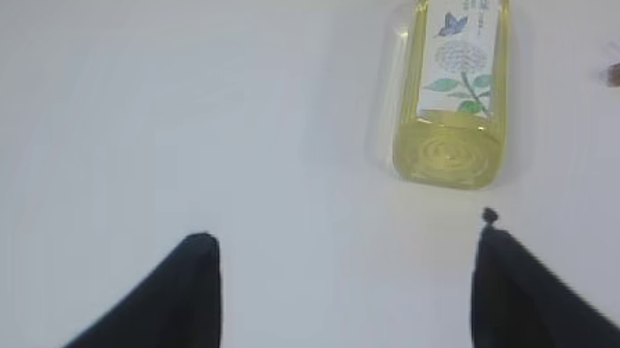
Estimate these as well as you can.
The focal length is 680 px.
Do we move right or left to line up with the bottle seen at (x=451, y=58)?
right
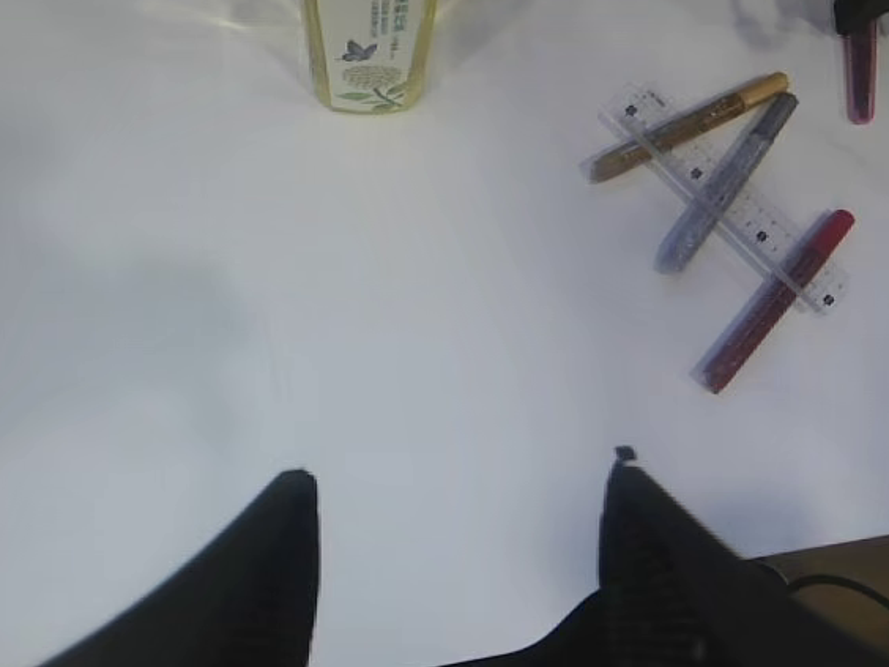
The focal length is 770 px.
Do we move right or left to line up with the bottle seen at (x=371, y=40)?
left
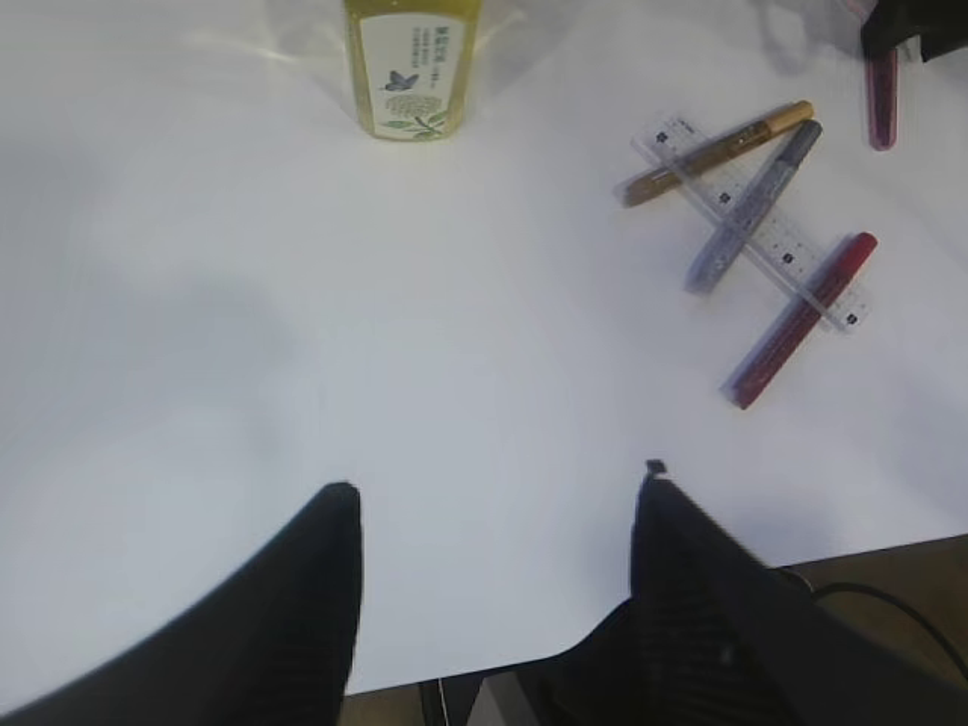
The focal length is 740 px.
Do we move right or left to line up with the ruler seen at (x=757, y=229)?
right
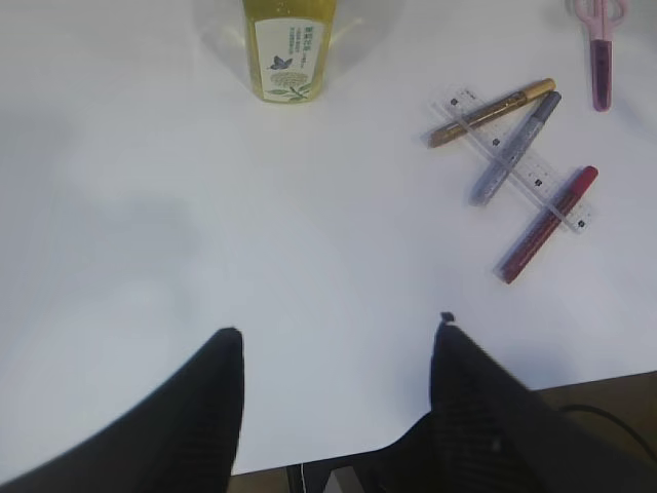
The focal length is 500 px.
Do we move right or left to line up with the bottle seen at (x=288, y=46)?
left
